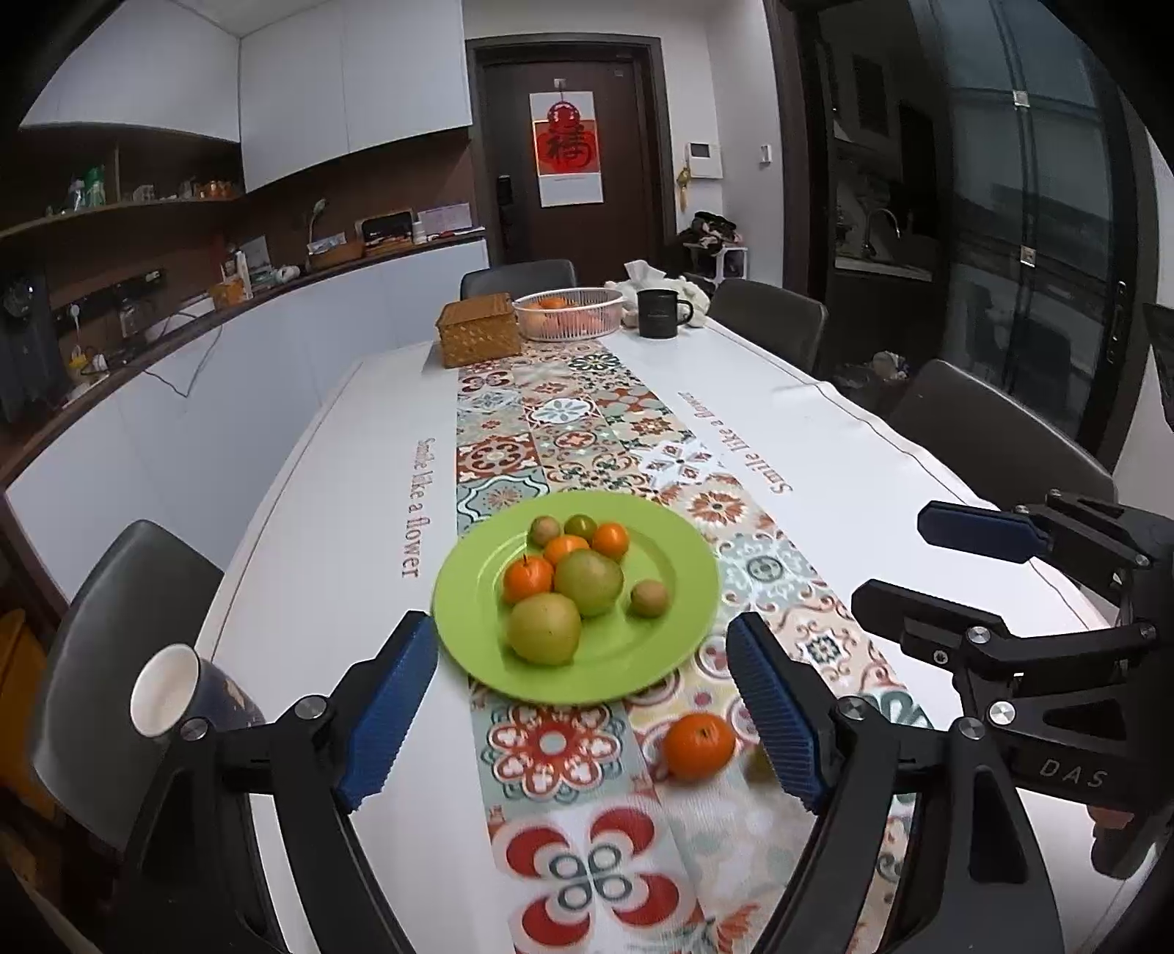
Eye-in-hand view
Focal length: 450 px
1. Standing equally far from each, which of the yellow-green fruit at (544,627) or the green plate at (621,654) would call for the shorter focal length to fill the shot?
The green plate
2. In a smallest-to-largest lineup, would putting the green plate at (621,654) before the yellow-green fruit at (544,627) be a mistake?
Yes
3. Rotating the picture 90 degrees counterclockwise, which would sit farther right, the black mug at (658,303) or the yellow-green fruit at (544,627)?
The yellow-green fruit
